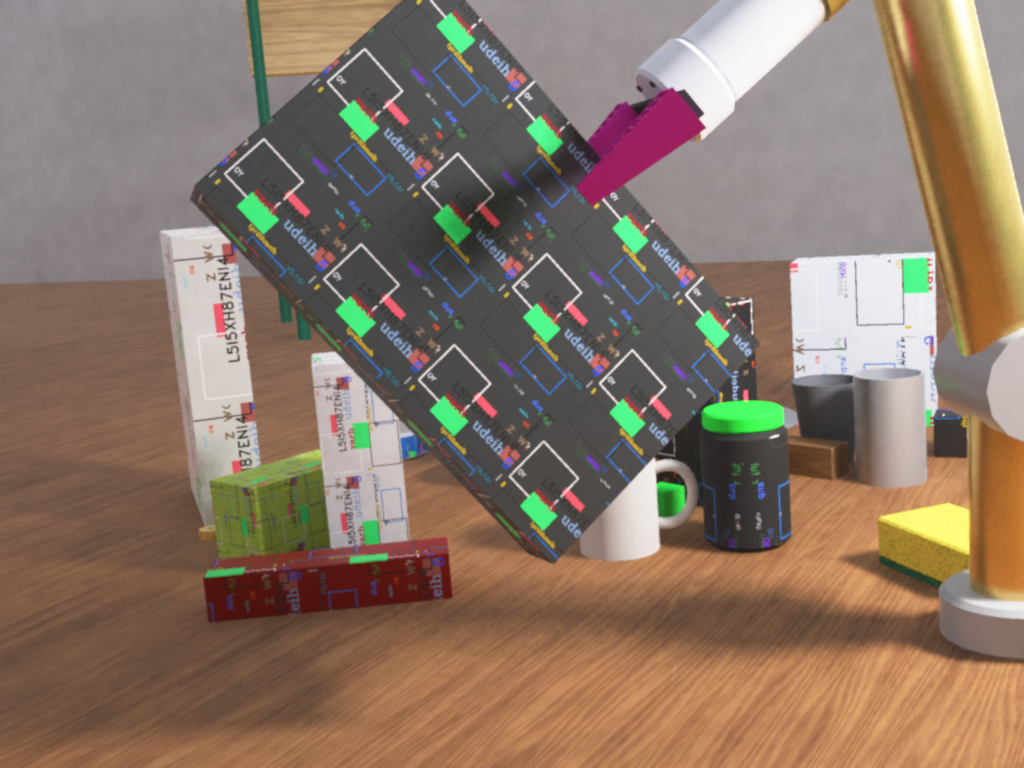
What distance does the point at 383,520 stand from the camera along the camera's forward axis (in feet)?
3.606

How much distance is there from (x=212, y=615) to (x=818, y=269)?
33.17 inches

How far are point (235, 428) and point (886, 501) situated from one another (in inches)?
25.37

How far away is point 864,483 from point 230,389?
2.111 ft

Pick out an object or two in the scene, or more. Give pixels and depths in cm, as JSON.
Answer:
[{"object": "mug", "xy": [890, 427], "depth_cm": 123.8}]

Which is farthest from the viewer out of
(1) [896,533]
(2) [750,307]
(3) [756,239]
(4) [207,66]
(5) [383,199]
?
(4) [207,66]

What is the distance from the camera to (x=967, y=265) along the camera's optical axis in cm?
79.9

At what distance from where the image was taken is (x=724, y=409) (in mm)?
1097

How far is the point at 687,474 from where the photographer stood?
1104mm

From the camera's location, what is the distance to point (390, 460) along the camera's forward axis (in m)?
1.092

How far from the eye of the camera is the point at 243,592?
1.014 m

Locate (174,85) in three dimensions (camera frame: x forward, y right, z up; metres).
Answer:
(4.683, -1.251, 1.106)

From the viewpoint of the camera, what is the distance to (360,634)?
965 mm

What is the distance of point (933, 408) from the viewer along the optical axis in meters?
1.489

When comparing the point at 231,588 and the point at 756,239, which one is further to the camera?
the point at 756,239

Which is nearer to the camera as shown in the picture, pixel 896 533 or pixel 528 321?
pixel 528 321

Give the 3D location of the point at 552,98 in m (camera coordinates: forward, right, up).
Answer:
(3.949, 0.127, 0.892)

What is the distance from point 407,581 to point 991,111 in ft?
1.832
